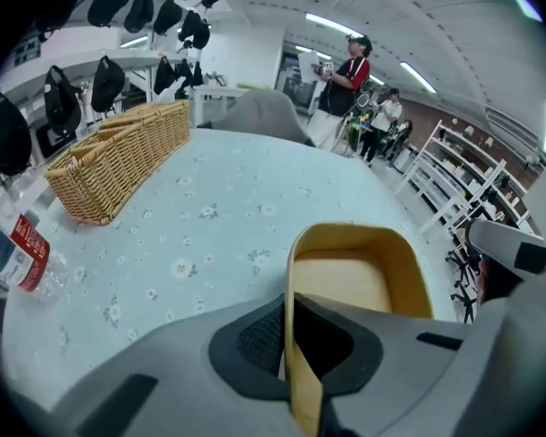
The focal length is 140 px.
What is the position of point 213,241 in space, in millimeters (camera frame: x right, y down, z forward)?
(-67, 25, 154)

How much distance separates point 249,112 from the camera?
25.63 inches

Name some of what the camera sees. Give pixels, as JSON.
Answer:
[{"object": "wall", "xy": [299, 360]}, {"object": "open container", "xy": [356, 275]}]

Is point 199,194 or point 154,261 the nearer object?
point 154,261

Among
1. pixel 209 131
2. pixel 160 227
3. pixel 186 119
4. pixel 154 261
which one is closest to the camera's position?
pixel 154 261

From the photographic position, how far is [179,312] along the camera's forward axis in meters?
0.10

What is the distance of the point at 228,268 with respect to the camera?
0.14 meters

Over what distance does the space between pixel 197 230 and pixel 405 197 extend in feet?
10.47

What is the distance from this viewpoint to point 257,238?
0.17 metres

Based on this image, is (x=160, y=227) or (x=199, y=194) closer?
(x=160, y=227)

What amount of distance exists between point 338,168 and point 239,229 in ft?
1.03

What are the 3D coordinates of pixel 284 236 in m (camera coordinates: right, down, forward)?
(0.014, 0.022, 0.176)

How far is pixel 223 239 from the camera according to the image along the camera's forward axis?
15.8cm

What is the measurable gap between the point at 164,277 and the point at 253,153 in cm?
28.7

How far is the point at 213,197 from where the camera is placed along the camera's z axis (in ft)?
0.65

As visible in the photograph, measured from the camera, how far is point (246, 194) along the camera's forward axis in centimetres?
21.5

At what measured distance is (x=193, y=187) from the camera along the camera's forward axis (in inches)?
8.06

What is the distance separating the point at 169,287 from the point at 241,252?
3.20 inches
